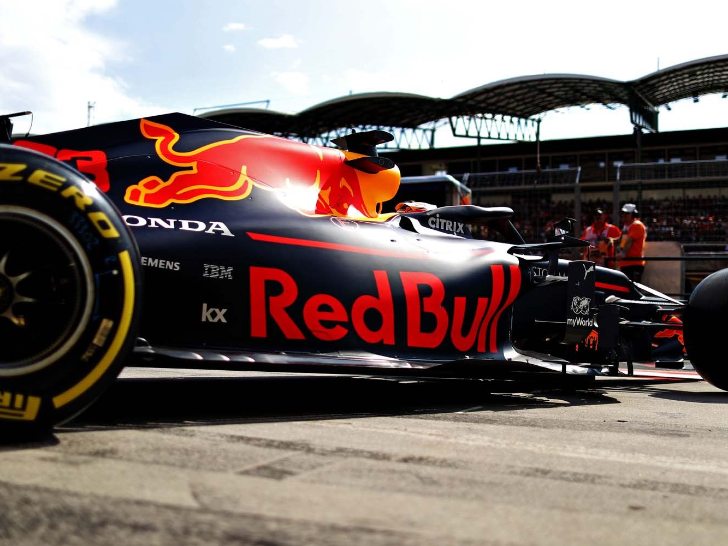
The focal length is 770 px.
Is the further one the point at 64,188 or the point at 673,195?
the point at 673,195

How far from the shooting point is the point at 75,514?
1.64 meters

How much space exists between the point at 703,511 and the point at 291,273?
199 centimetres

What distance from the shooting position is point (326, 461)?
237 centimetres

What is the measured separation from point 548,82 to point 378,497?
114ft

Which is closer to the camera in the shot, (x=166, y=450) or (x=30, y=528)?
(x=30, y=528)

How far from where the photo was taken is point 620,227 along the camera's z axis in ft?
68.1

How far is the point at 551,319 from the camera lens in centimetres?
492

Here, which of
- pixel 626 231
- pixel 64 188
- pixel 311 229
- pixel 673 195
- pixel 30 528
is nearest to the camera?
pixel 30 528

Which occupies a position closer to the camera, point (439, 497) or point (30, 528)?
point (30, 528)

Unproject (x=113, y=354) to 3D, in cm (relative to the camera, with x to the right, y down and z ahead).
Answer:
(-81, 26, 246)

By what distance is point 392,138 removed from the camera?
4.65 meters

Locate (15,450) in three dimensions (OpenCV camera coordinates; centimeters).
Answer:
(-102, 52, 222)

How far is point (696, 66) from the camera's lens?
3210cm

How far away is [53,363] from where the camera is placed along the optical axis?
2347mm

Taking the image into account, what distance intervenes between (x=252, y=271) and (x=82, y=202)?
1.03 metres

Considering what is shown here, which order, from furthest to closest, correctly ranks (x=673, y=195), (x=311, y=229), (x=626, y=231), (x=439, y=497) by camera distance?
(x=673, y=195) → (x=626, y=231) → (x=311, y=229) → (x=439, y=497)

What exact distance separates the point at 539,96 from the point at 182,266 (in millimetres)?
35673

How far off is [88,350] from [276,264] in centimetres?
119

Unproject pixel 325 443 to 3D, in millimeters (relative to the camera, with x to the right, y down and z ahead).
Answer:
(-134, 594, 2662)

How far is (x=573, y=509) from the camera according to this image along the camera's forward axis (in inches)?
78.3

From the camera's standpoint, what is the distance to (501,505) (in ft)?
6.44

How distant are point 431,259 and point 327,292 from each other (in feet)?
2.65
